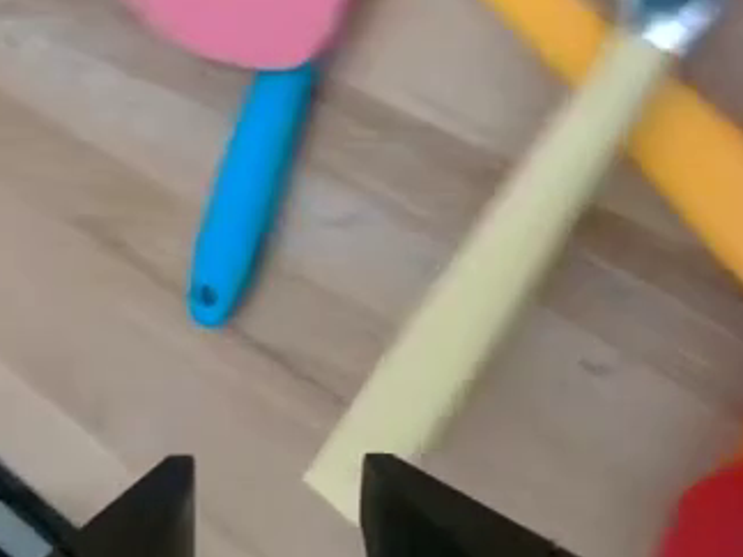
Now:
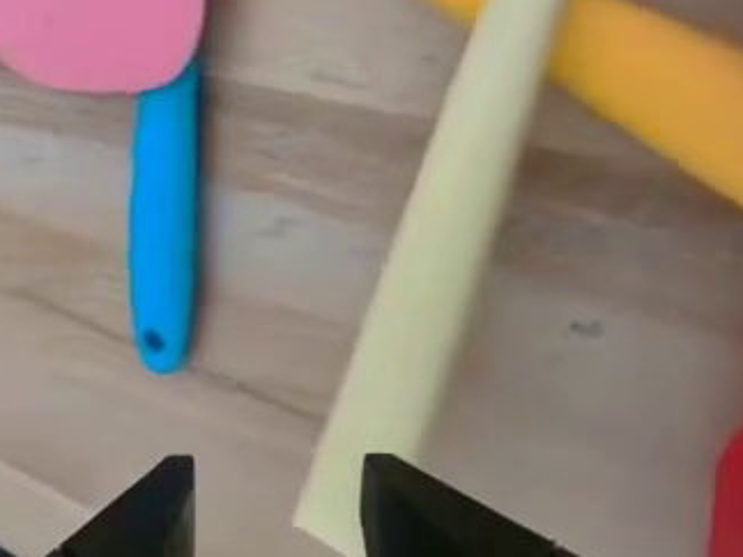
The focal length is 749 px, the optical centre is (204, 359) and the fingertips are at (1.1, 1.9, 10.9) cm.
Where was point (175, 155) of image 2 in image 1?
[274, 134]
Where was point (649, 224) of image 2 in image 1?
[671, 293]
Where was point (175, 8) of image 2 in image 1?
[311, 5]
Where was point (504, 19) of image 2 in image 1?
[600, 92]
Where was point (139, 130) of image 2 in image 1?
[248, 104]
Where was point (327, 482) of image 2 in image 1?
[338, 458]
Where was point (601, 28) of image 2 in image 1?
[677, 119]
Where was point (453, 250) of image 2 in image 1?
[506, 275]
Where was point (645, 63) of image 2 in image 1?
[705, 156]
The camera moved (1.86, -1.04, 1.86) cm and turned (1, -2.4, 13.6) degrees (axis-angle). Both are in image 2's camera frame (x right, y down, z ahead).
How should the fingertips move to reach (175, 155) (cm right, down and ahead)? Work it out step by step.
Same point in image 1: (274, 134)
Lens distortion: small
Corrected for the turn = (274, 134) rotated by (-1, 2.4, -13.6) degrees = (252, 134)
Parallax in x = 252 − 175 = 77 px
Pixels from centre = 252 − 204 = 48 px
Depth = (focal length × move right − pixels from centre × move ahead) ÷ parallax = (749 × 1.86 − 48 × 1.86) ÷ 77 = (1393.14 − 89.28) ÷ 77 = 1303.86 ÷ 77 = 16.9 cm
Right of the camera = (x − centre x) × depth ÷ focal length = (175 − 204) × 16.9 ÷ 749 = -0.7 cm
Down from the camera = (y − centre y) × depth ÷ focal length = (155 − 359) × 16.9 ÷ 749 = -4.6 cm
Offset = (right, down, depth) − fingertips = (-0.7, -4.6, 16.9) − (1.1, 1.9, 10.9) = (-1.8, -6.5, 6.0) cm
Between the fingers? no
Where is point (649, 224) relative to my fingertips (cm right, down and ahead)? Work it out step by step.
Same point in image 1: (671, 293)
Lens distortion: small
Corrected for the turn = (671, 293) rotated by (-1, 2.4, -13.6) degrees = (686, 190)
Parallax in x = 686 − 649 = 37 px
Pixels from centre = 686 − 204 = 482 px
Depth = (focal length × move right − pixels from centre × move ahead) ÷ parallax = (749 × 1.86 − 482 × 1.86) ÷ 37 = (1393.14 − 896.52) ÷ 37 = 496.62 ÷ 37 = 13.4 cm
Right of the camera = (x − centre x) × depth ÷ focal length = (649 − 204) × 13.4 ÷ 749 = 8.0 cm
Down from the camera = (y − centre y) × depth ÷ focal length = (224 − 359) × 13.4 ÷ 749 = -2.4 cm
Offset = (right, down, depth) − fingertips = (8.0, -2.4, 13.4) − (1.1, 1.9, 10.9) = (6.9, -4.3, 2.5) cm
Between the fingers? no
